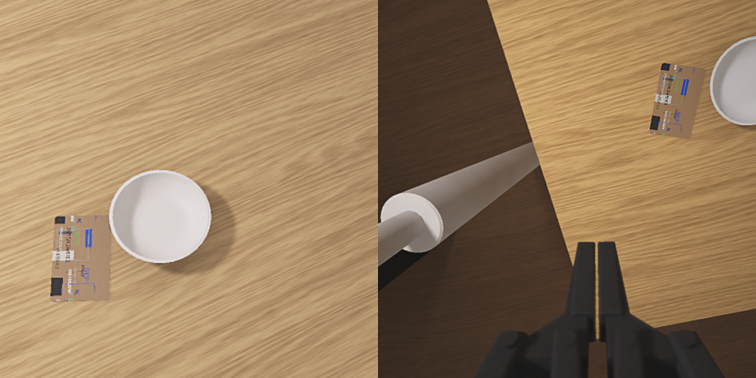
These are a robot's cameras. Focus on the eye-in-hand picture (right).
<question>Is the bowl right of the gripper or left of it?</question>
<answer>right</answer>
<question>Is the card right of the gripper or left of it?</question>
<answer>right</answer>
<question>Does the hand have to go higher or lower in its camera image to point at the card?</question>
<answer>up</answer>
